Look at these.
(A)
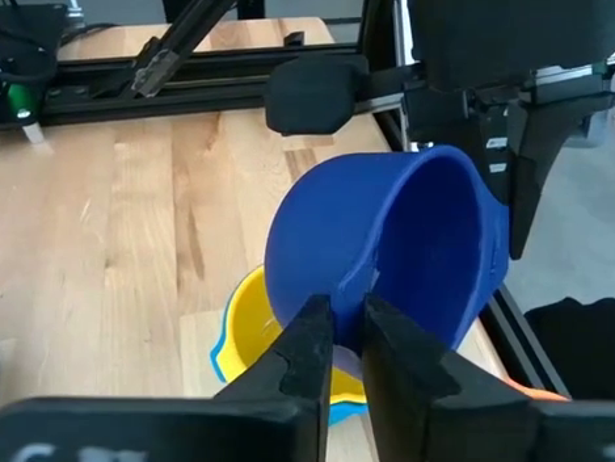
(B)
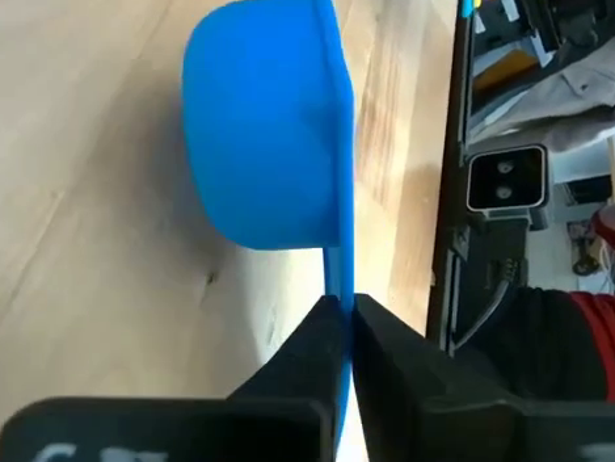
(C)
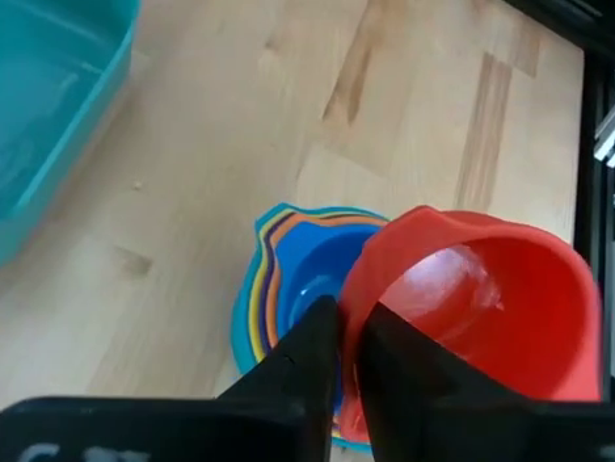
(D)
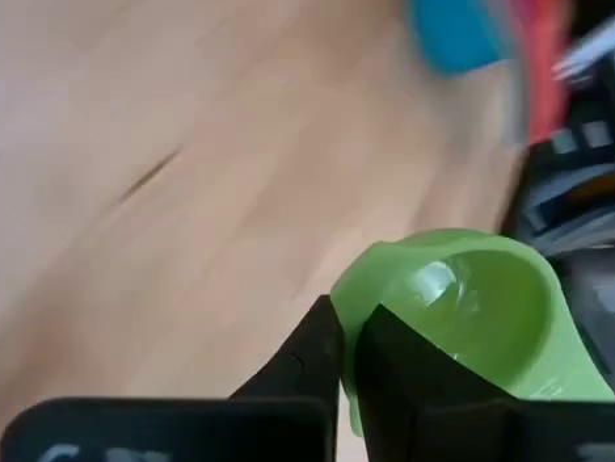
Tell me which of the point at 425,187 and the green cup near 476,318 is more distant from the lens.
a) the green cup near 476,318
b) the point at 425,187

b

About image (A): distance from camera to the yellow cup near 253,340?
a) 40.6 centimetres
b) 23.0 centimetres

b

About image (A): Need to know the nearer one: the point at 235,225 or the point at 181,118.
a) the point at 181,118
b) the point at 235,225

b

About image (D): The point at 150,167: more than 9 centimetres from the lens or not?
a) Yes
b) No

a

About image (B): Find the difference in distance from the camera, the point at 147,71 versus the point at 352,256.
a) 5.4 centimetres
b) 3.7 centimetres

b

